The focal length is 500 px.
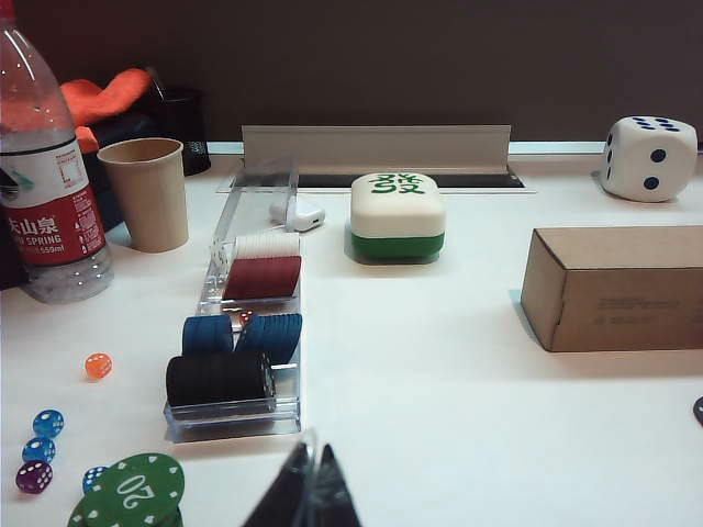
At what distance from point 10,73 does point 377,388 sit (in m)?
0.321

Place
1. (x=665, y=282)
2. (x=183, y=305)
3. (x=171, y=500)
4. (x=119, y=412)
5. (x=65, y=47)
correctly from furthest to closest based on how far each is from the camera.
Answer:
(x=65, y=47)
(x=183, y=305)
(x=665, y=282)
(x=119, y=412)
(x=171, y=500)

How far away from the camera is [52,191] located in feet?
1.199

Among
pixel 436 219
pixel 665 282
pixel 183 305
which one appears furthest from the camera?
pixel 436 219

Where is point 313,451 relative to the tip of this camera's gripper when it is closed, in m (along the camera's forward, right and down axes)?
(0.185, -0.017, 0.067)

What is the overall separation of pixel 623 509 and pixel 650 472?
3.2 centimetres

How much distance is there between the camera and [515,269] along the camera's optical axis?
1.481 feet

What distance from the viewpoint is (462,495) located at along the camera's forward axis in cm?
25.6

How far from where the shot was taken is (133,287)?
430mm

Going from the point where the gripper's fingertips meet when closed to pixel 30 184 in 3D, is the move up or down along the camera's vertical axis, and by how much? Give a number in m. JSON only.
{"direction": "up", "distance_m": 0.095}

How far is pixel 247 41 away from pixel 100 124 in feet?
0.752

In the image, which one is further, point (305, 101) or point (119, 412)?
point (305, 101)

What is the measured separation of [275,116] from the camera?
2.320ft

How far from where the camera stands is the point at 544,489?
0.258 m

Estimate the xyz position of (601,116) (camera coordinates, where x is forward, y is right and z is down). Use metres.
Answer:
(0.703, 0.337, -0.208)

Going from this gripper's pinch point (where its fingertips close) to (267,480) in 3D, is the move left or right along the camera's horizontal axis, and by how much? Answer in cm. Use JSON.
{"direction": "left", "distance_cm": 4.0}

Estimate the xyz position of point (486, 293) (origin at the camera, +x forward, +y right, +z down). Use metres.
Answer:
(0.417, 0.105, 0.024)

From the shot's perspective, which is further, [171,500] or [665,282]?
[665,282]

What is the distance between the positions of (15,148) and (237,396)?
239 millimetres

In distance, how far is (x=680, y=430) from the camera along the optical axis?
29.0cm

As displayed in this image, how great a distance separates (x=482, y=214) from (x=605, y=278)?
24.2 centimetres

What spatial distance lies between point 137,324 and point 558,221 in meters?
0.423

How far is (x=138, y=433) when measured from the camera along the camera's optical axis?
0.959ft

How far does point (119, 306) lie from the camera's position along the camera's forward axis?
40.5 cm

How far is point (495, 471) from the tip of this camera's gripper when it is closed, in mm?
205

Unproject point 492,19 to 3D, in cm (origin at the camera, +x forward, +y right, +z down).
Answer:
(63.8, 16.8, -31.3)

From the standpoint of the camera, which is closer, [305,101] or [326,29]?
[326,29]
